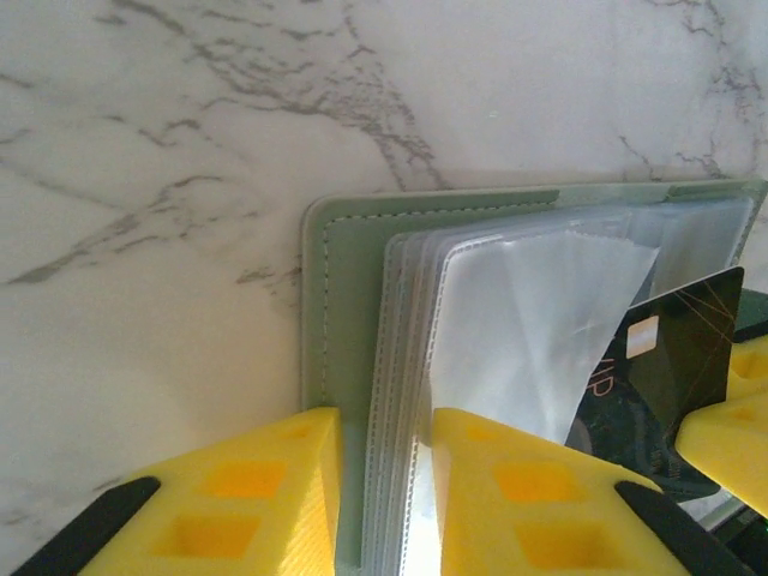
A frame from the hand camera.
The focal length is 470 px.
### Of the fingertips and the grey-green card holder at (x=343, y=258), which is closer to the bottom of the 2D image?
The fingertips.

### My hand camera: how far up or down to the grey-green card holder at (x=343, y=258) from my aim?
4 cm up.

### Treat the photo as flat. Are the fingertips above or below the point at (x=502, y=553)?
Above.

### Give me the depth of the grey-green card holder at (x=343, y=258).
8 cm.

